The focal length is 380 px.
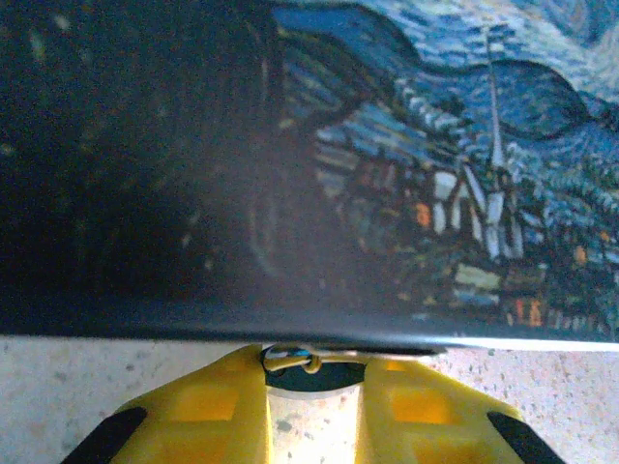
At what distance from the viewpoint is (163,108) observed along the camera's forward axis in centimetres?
3.7

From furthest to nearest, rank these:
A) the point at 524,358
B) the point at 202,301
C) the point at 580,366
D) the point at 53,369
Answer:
the point at 580,366, the point at 524,358, the point at 53,369, the point at 202,301

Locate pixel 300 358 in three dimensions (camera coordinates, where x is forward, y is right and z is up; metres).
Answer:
(0.087, -0.002, -0.029)

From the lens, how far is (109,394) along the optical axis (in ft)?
0.29

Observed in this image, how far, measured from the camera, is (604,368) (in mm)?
199

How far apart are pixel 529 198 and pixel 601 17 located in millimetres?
55

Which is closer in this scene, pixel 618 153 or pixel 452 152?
pixel 452 152

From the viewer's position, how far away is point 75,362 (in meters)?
0.09

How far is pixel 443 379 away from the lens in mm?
73

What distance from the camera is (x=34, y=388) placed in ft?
0.27

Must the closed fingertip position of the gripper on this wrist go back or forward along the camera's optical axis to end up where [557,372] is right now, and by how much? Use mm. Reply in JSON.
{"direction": "forward", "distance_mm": 85}

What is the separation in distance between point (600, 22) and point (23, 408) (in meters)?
0.15

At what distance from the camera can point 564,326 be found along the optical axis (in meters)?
0.05

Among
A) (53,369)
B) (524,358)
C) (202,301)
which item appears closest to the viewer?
(202,301)

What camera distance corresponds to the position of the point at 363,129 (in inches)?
1.74

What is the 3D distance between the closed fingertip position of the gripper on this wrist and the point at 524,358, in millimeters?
123

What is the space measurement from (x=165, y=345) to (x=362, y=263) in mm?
74

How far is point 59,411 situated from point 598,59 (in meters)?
0.14

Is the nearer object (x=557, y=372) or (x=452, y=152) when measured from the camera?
(x=452, y=152)

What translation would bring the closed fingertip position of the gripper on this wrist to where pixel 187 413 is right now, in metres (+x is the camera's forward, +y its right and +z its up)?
(-0.025, -0.023, 0.001)

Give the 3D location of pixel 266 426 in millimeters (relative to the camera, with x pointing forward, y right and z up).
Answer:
(65, -7, -34)

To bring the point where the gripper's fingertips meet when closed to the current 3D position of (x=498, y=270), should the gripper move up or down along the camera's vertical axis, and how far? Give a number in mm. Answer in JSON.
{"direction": "up", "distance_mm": 29}

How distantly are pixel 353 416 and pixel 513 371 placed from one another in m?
0.09

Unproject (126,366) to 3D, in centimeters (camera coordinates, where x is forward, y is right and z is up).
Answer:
(9.1, -4.5, -3.3)

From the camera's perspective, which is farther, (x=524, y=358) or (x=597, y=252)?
(x=524, y=358)

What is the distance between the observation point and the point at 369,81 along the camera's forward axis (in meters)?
0.04
